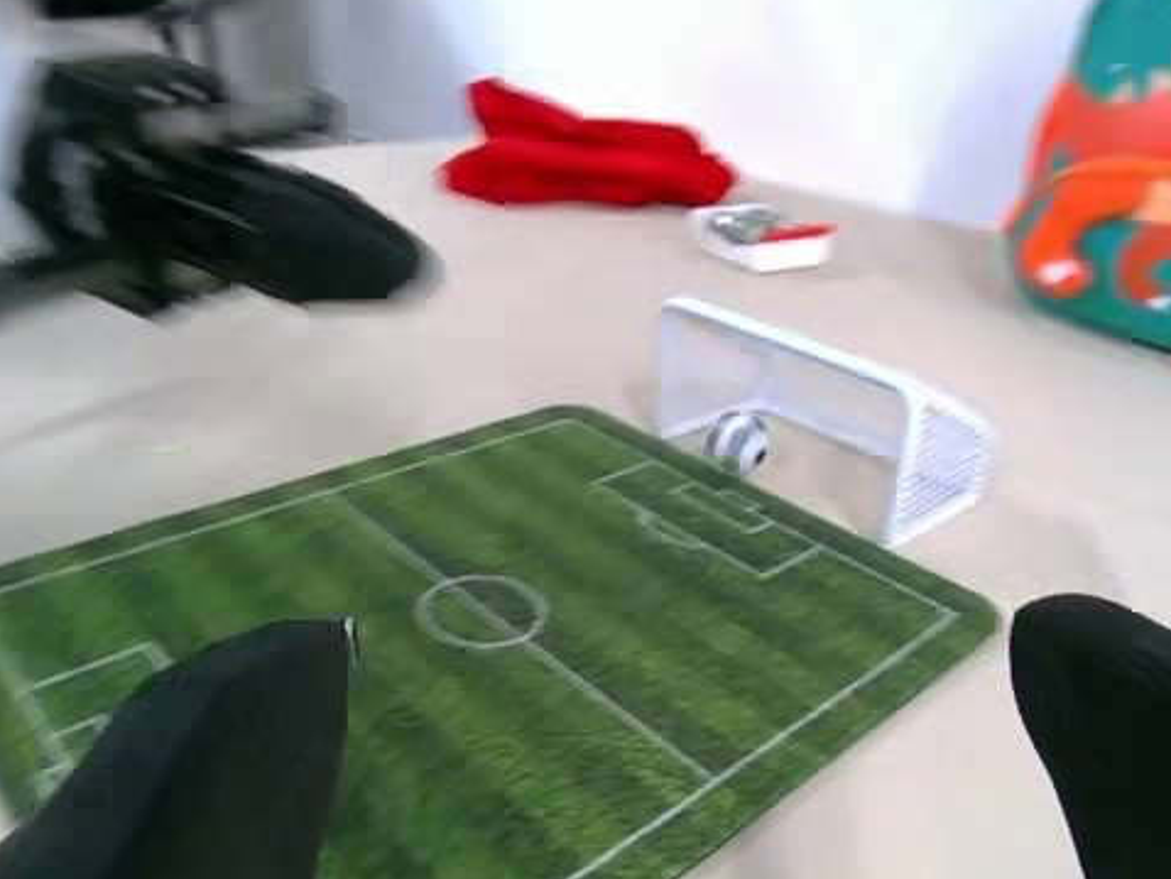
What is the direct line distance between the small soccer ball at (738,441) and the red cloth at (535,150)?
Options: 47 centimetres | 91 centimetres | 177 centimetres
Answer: 47 centimetres
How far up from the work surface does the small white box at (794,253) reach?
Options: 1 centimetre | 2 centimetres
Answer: 2 centimetres
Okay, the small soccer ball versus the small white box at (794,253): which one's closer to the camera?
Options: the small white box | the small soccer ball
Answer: the small soccer ball
